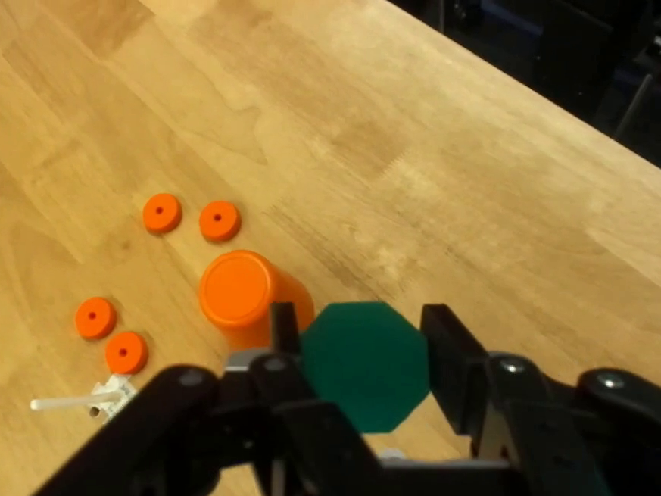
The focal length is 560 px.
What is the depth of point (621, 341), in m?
0.376
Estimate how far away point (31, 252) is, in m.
0.548
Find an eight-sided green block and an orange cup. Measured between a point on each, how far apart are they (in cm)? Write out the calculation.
Eight-sided green block: pixel (364, 347), depth ~ 15.9 cm
Orange cup: pixel (246, 285), depth ~ 37.6 cm
Difference in the image plane ~ 4.1 cm
Depth difference = 37.6 - 15.9 = 21.7 cm
Total distance = sqrt(difference in the image plane**2 + depth difference**2) = sqrt(4.1**2 + 21.7**2) = 22.1 cm
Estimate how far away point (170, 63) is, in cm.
56.8
